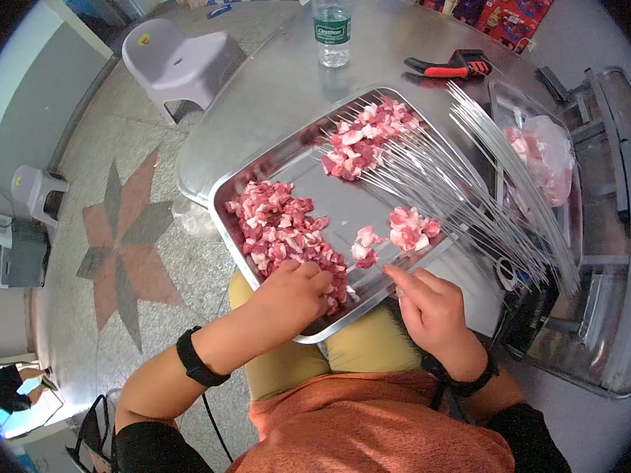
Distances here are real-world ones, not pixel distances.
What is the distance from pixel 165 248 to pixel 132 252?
268 mm

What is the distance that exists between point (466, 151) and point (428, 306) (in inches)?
13.42

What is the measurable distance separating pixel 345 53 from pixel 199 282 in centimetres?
92.6

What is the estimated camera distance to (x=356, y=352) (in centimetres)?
37.3

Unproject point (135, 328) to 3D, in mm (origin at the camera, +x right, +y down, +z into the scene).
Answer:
(-925, 466, 918)

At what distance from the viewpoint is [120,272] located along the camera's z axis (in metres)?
0.980

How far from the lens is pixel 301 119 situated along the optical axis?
381 mm

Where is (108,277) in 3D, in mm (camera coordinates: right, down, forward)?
(-1191, 223, 993)

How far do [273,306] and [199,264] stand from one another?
0.807m

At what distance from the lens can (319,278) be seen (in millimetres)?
271

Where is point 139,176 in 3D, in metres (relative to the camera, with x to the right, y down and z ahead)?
(-0.959, -0.334, 1.032)

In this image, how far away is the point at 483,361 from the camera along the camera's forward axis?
208 mm

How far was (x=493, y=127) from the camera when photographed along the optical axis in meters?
0.292

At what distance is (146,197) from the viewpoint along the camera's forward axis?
99.5 centimetres

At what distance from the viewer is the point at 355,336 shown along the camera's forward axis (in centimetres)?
37.0

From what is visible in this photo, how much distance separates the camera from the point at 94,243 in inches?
41.99
